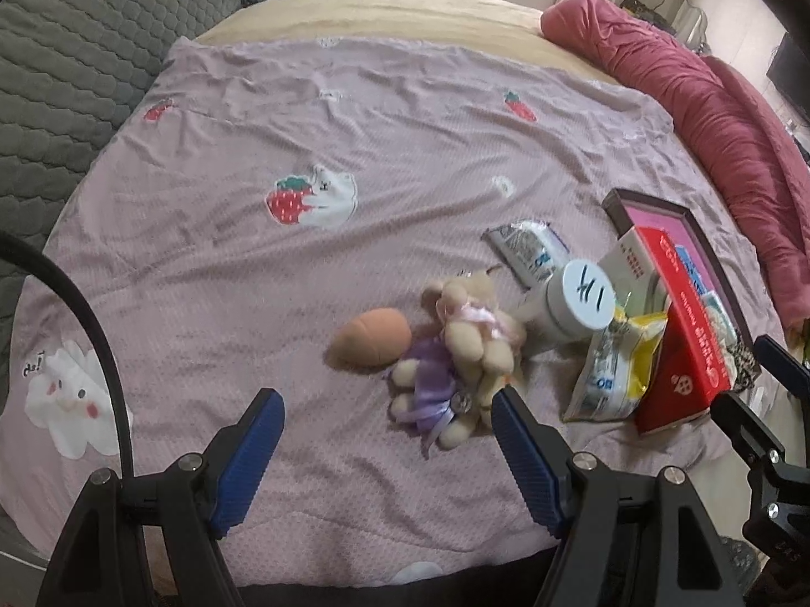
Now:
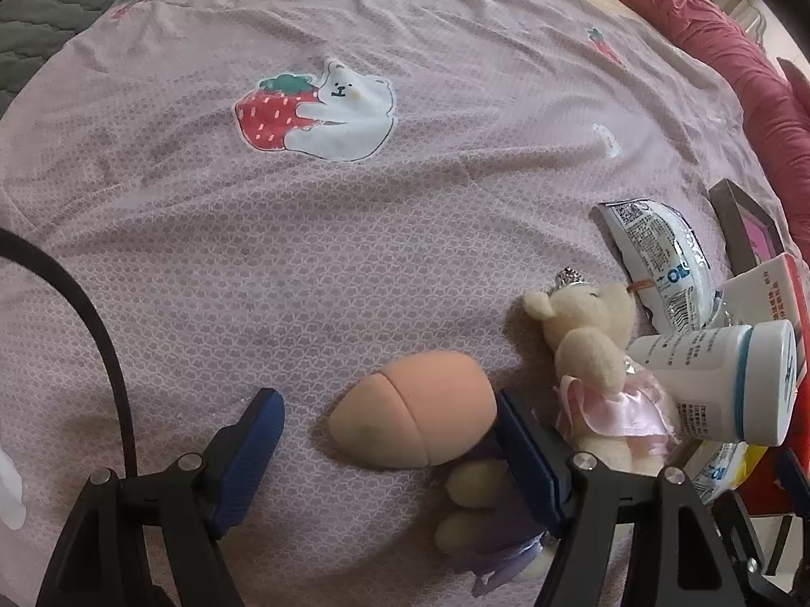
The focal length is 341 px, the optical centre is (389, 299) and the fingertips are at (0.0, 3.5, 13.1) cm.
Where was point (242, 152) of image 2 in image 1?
[275, 226]
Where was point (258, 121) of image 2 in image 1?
[280, 208]
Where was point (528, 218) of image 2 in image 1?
[434, 246]
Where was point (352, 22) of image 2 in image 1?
[326, 132]
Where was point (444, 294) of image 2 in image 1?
[386, 288]
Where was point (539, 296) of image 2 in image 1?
[438, 284]
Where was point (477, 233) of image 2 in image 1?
[403, 257]
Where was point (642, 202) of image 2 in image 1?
[518, 223]
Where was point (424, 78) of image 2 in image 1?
[374, 170]
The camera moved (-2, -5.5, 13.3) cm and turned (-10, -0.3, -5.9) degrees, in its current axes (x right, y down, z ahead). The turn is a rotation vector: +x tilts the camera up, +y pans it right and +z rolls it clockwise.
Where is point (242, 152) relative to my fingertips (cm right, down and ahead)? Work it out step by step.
Match in image 1: (275, 226)
Lens distortion: too large to triangulate
Depth by eye ≈ 14.4 cm
Right of the camera ≈ -7.2 cm
Down from the camera ≈ -7.2 cm
Offset = (right, down, depth) - fingertips = (-7.2, -7.2, 14.4) - (0.0, 3.5, 13.1) = (-7.2, -10.7, 1.3) cm
Is that point where the fingertips would close? no
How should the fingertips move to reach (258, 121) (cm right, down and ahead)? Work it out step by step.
Match in image 1: (280, 208)
Lens distortion: too large to triangulate
Depth by eye ≈ 15.1 cm
Right of the camera ≈ -6.9 cm
Down from the camera ≈ -9.3 cm
Offset = (right, down, depth) - fingertips = (-6.9, -9.3, 15.1) - (0.0, 3.5, 13.1) = (-6.9, -12.8, 2.0) cm
Is that point where the fingertips would close? no
